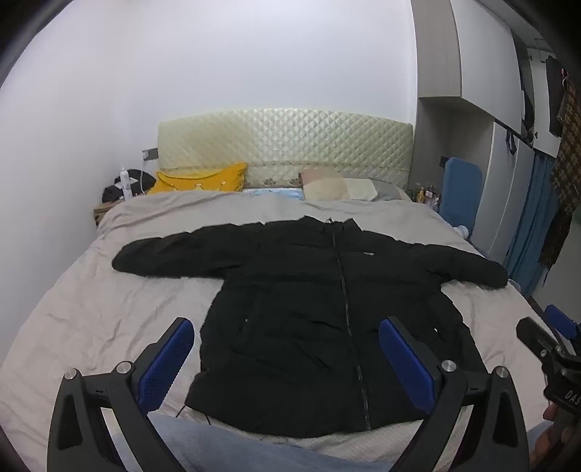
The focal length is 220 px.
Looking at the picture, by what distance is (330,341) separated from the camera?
379 mm

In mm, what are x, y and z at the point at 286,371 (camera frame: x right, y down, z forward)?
(-2, 187, 319)

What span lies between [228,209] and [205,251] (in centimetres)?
43.0

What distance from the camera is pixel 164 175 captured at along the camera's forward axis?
1.22 meters

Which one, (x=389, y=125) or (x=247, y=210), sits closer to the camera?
(x=247, y=210)

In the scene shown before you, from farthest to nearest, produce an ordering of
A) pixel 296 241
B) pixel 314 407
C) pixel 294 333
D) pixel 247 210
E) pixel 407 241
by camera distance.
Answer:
pixel 247 210, pixel 407 241, pixel 296 241, pixel 294 333, pixel 314 407

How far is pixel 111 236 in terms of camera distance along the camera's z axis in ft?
2.54

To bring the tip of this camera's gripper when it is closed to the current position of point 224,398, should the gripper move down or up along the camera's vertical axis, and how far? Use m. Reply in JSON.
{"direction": "down", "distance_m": 0.182}

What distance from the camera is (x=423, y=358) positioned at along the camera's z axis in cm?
7.1

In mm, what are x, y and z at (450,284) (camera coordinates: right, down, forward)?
(497, 95, 545)

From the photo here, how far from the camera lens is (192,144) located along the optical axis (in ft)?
4.04

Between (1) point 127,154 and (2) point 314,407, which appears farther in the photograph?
(1) point 127,154

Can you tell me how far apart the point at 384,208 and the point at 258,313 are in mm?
863

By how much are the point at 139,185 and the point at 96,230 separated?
45.6 centimetres

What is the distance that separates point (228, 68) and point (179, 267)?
1.32m

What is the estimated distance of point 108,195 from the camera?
45.68 inches

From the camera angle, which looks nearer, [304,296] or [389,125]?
[304,296]

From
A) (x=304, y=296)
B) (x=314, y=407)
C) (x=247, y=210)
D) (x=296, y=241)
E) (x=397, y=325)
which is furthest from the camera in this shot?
(x=247, y=210)

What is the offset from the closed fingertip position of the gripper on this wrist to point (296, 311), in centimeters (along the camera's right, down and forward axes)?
(1.7, 8.2, 30.4)

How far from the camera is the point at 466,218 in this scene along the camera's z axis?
1.06 metres

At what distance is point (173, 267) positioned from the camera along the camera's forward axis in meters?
0.57

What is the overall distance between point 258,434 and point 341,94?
1629mm

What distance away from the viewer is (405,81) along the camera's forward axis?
1.07m

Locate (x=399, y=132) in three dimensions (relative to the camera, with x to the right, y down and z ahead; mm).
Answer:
(748, -803, 1204)

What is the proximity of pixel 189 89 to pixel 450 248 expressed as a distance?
168.8 cm

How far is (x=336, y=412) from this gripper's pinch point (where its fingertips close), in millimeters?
243

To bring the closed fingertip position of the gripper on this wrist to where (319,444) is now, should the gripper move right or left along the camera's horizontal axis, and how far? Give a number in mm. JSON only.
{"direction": "right", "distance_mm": 47}
